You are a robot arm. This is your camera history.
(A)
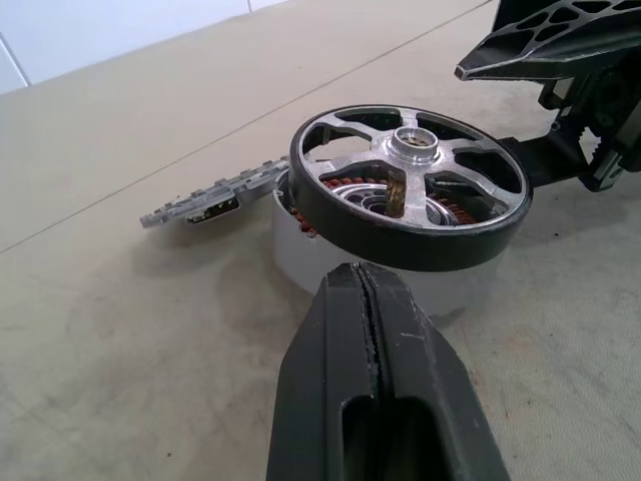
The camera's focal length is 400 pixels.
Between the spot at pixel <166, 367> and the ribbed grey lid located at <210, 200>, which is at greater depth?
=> the ribbed grey lid located at <210, 200>
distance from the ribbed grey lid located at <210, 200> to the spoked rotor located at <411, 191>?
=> 100 millimeters
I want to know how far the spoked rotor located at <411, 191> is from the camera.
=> 130 millimeters
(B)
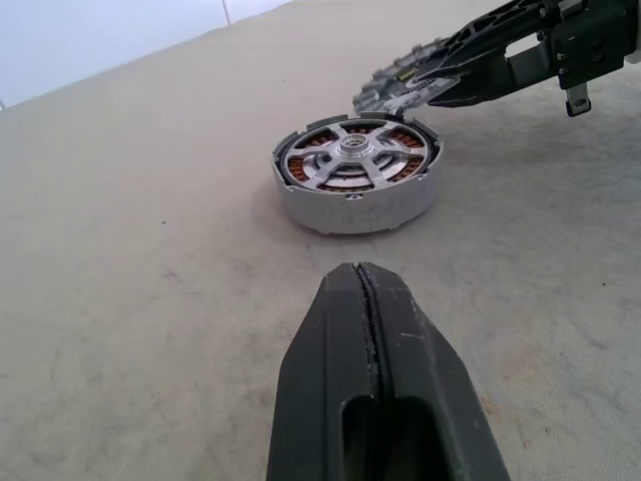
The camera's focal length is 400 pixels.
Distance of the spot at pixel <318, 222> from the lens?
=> 197 millimeters
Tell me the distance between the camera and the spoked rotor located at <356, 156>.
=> 209 millimeters
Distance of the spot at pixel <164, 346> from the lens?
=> 162 millimeters
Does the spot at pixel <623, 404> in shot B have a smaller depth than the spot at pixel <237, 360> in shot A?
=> yes
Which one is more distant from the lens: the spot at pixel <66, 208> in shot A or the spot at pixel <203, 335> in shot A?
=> the spot at pixel <66, 208> in shot A
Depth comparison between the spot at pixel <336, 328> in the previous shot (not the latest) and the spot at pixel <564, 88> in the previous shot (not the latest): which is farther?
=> the spot at pixel <564, 88> in the previous shot (not the latest)
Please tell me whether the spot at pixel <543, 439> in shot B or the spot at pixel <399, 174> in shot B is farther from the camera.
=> the spot at pixel <399, 174> in shot B
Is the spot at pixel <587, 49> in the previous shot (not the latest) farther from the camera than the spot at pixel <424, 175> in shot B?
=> no
